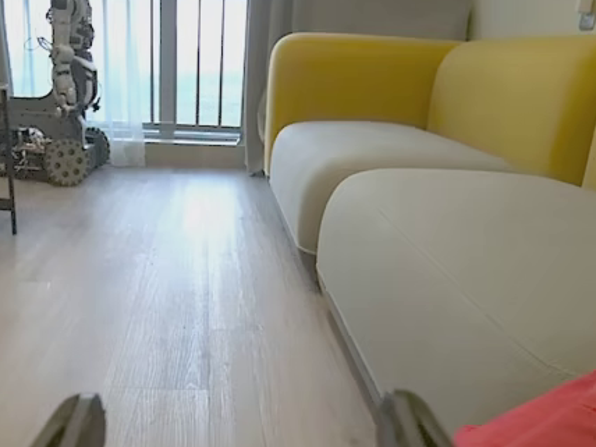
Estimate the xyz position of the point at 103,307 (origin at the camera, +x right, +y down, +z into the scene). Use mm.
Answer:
(-477, 205, 1656)

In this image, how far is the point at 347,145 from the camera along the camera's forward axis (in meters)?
1.96

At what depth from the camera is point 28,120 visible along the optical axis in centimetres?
321.3

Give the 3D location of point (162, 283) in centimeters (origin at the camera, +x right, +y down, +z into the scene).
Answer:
(-37.0, 16.4, 185.7)

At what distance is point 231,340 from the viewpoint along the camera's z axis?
1.49 metres

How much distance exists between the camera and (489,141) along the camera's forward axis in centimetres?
220.7

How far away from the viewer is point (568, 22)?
2500mm

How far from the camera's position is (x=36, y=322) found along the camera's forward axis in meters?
1.52

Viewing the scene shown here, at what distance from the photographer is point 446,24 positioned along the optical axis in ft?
11.55

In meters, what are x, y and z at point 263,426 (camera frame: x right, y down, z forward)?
(-0.058, 0.345, 1.145)

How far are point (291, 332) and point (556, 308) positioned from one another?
2.895 feet

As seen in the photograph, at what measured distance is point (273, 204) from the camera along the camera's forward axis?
2881 mm

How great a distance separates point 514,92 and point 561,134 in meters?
0.32

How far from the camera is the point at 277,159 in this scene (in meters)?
2.64
